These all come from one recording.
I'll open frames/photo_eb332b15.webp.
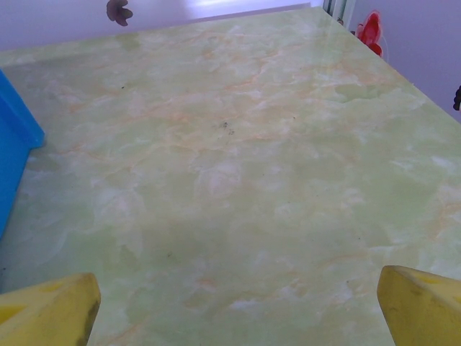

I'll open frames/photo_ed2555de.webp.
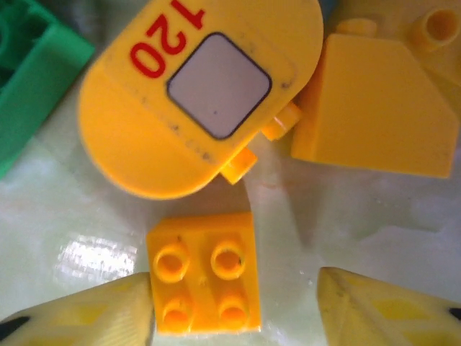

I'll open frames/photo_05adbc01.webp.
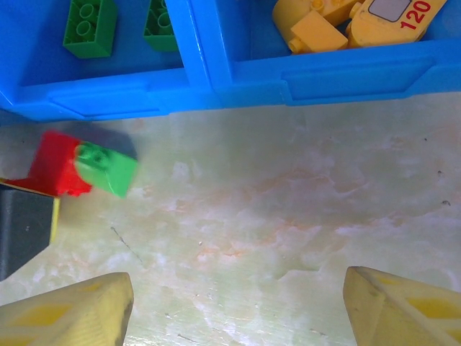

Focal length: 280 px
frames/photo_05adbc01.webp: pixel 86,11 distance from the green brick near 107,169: 5.7 inches
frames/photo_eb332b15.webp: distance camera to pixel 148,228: 7.0 inches
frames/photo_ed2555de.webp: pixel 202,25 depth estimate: 2.4 inches
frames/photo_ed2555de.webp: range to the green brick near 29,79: 3.0 inches
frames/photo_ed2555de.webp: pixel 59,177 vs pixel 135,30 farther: Pixel 59,177
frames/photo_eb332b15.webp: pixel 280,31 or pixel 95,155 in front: Pixel 95,155
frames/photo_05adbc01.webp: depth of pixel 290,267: 7.3 inches
